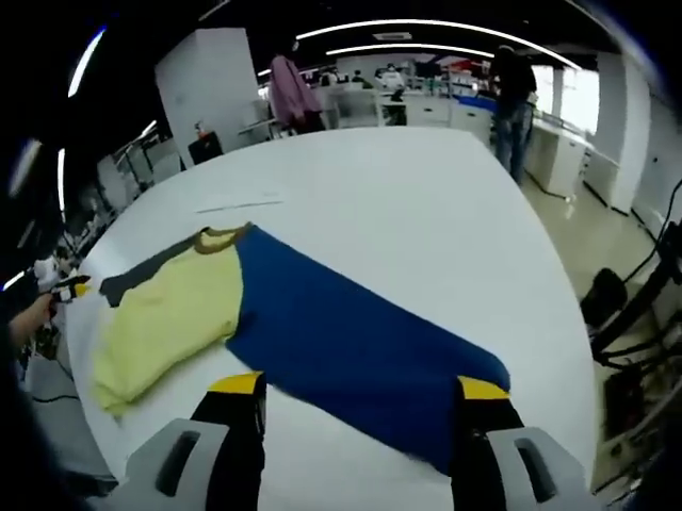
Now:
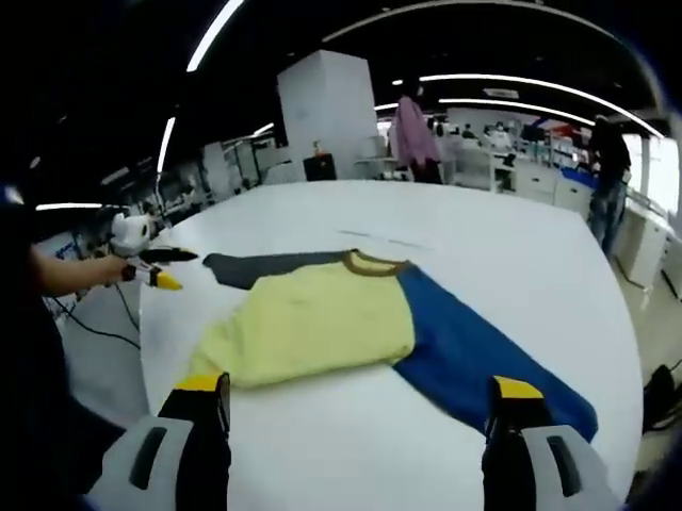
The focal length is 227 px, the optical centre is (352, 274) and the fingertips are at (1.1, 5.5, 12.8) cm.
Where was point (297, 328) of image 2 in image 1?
[154, 329]
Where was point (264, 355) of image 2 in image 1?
[131, 366]
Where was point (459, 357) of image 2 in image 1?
[286, 319]
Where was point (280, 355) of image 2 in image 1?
[141, 361]
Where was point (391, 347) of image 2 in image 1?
[218, 326]
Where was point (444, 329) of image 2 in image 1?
[274, 291]
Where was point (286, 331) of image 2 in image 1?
[145, 336]
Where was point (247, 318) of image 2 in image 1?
[116, 334]
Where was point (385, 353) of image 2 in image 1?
[213, 335]
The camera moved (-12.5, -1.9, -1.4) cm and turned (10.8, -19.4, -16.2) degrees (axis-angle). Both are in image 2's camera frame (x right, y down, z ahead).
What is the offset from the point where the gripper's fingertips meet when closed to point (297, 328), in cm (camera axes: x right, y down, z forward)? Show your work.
In image 1: (154, 329)
Lens distortion: too large to triangulate
Depth ≈ 28.9 cm
Right of the camera ≈ -7.3 cm
Down from the camera ≈ 7.2 cm
Offset = (right, down, depth) - fingertips = (-7.3, 7.2, 28.9) - (1.1, 5.5, 12.8) = (-8.4, 1.7, 16.1) cm
Is that point where the fingertips would close? no
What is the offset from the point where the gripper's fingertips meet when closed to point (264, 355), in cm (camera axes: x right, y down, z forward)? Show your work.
In image 1: (131, 366)
Lens distortion: too large to triangulate
Depth ≈ 23.9 cm
Right of the camera ≈ -10.3 cm
Down from the camera ≈ 9.4 cm
Offset = (right, down, depth) - fingertips = (-10.3, 9.4, 23.9) - (1.1, 5.5, 12.8) = (-11.4, 3.9, 11.1) cm
Is that point where the fingertips would close? no
